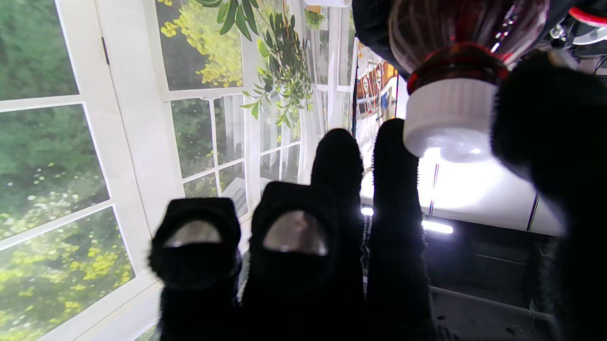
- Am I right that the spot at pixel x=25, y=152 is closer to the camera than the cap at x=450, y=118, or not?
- no
